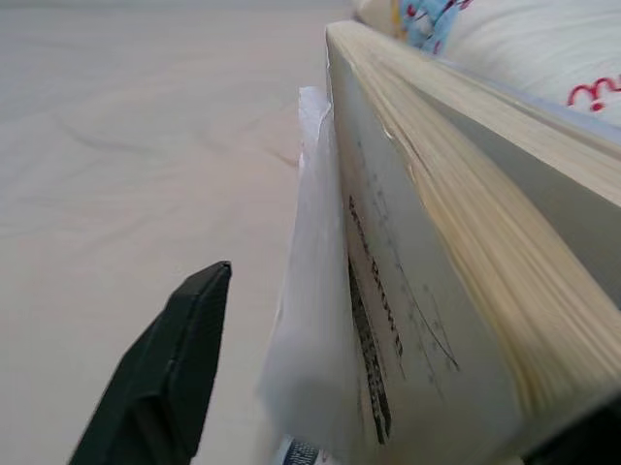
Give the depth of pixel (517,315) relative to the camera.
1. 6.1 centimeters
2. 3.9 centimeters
1.
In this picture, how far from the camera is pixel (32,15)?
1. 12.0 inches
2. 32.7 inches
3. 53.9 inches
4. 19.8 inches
2.
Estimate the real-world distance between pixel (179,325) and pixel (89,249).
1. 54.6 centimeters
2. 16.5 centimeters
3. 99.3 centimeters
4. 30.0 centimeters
4.
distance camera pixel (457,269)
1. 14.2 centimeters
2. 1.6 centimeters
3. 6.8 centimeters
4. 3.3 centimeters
3.
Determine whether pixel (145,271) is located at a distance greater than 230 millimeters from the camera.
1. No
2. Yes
2.
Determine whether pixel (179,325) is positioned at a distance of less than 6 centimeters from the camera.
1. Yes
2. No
2.
